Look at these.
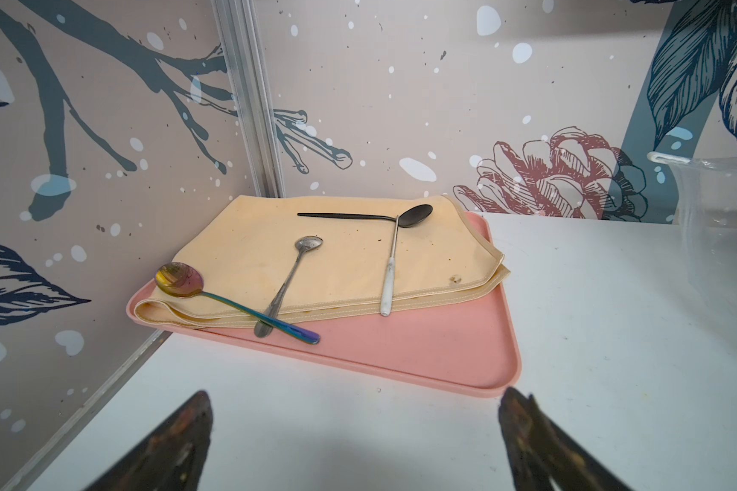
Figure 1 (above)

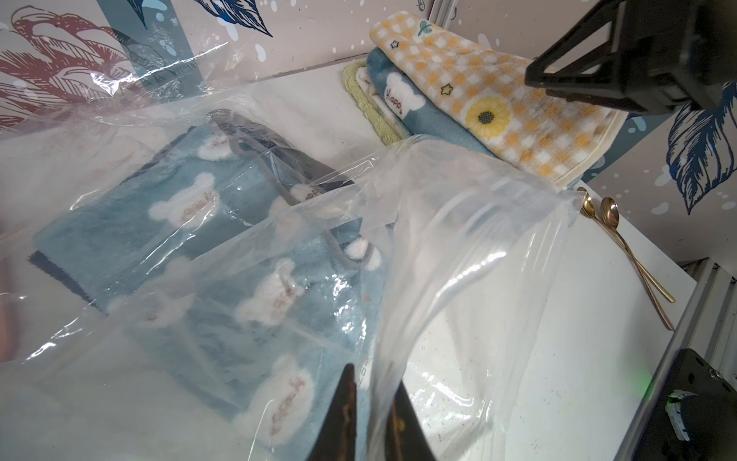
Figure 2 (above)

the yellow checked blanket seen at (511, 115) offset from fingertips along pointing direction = 27.6 centimetres
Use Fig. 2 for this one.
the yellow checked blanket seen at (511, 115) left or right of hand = right
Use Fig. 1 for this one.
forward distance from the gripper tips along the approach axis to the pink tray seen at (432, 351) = 11.2 centimetres
